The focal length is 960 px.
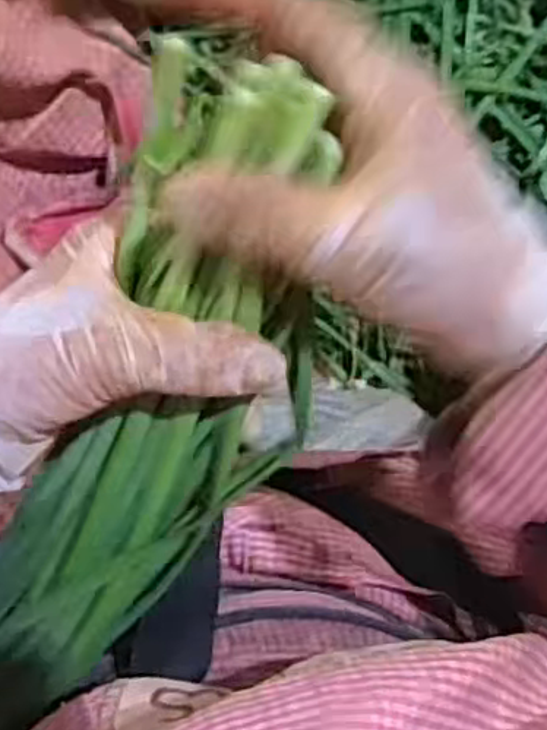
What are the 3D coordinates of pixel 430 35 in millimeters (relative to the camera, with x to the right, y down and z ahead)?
(111, -233, 719)

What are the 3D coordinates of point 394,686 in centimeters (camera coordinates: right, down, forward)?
(3.4, 9.1, 26.6)

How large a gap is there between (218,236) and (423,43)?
51.4cm

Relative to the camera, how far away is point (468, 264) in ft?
0.864

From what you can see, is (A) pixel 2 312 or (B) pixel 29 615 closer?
(A) pixel 2 312

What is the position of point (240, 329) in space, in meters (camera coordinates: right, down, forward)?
(-0.010, -0.010, 0.289)

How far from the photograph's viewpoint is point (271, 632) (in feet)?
1.217

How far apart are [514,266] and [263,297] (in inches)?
2.87

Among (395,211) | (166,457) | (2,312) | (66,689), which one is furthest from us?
(66,689)

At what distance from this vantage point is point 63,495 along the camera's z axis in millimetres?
329

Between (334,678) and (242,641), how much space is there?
0.102 meters

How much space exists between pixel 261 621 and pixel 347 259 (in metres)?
0.175

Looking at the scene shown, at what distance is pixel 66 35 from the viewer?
64.0cm

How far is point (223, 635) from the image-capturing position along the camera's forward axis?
0.368 meters

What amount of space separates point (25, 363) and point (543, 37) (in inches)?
22.33

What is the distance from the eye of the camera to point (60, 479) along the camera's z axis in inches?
12.91

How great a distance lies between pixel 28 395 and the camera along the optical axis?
28.0cm

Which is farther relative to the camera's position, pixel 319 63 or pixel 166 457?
pixel 166 457

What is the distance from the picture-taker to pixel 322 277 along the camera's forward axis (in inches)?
10.43

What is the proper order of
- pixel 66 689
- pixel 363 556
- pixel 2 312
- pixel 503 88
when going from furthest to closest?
pixel 503 88 → pixel 363 556 → pixel 66 689 → pixel 2 312

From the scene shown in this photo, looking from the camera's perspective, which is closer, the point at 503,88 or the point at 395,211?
the point at 395,211

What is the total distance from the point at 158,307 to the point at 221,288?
0.78 inches

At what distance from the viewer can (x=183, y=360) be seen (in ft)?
0.920
